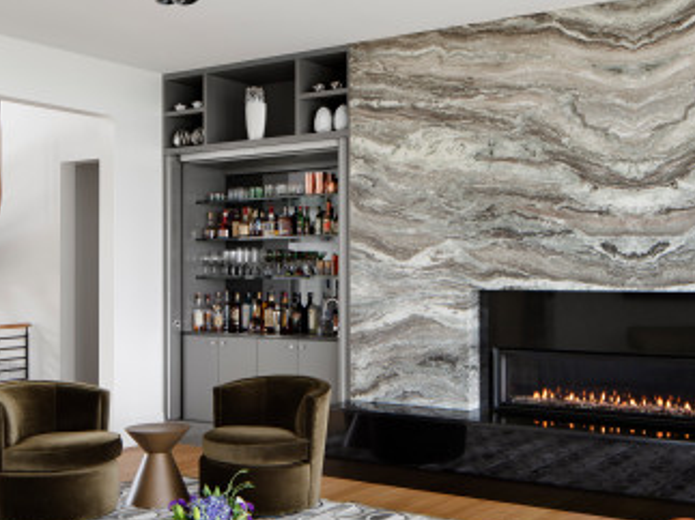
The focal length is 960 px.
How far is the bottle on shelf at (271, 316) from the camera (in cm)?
760.2
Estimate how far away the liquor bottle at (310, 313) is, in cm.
741.8
